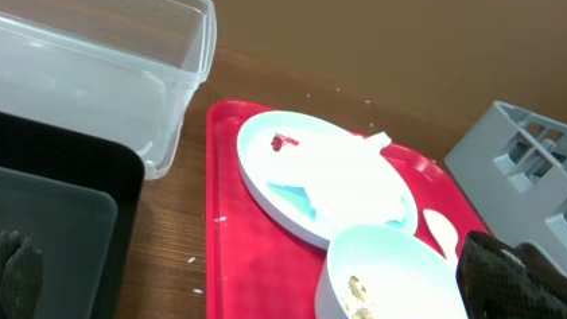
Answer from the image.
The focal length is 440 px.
the red tray at (265, 265) depth along approach from the fingertips (inches) = 6.5
horizontal and vertical gripper correction for the red tray at (265, 265) (inches; count left and up as positive) = [-0.5, -7.1]
